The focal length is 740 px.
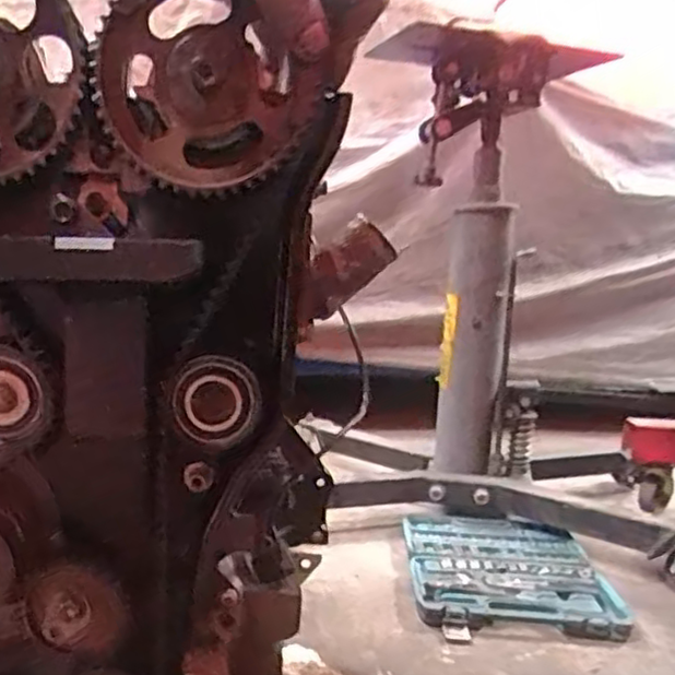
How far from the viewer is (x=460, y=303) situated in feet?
4.548

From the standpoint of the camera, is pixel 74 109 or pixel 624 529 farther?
pixel 624 529

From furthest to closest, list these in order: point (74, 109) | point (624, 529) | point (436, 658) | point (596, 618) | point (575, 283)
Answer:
point (575, 283) → point (624, 529) → point (596, 618) → point (436, 658) → point (74, 109)

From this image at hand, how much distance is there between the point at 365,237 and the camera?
436mm

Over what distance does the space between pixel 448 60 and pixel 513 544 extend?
2.691 feet

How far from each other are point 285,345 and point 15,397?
152mm

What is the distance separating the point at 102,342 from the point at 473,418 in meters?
1.111

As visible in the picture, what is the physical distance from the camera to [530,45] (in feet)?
4.240

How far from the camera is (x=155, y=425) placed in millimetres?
395

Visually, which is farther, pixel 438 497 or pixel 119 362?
pixel 438 497

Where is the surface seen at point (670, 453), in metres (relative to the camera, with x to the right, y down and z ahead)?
(0.664, 0.250, 1.614)

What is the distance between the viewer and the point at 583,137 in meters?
2.050

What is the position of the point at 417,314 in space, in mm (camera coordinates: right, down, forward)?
(188, -46, 1928)

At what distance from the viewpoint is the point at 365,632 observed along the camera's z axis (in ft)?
3.195

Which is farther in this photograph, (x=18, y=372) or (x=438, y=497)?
(x=438, y=497)

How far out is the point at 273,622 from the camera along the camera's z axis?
472mm

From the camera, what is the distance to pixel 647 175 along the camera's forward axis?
2.049 meters

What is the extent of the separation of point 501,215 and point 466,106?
8.20 inches

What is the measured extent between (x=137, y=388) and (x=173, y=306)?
1.88 inches

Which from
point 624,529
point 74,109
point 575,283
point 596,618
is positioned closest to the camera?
point 74,109

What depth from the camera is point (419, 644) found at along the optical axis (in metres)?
0.944

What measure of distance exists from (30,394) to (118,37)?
0.618 ft

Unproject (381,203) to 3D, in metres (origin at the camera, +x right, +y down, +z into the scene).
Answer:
(0.093, -0.310, 1.908)
